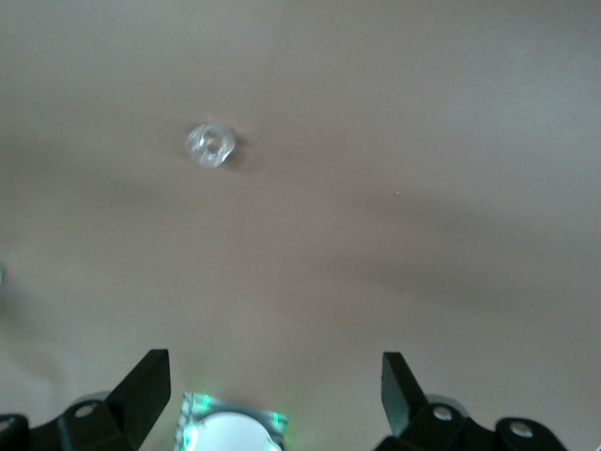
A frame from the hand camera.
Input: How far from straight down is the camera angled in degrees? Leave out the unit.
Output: 21
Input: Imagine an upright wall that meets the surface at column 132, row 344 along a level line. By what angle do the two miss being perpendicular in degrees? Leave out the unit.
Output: 0
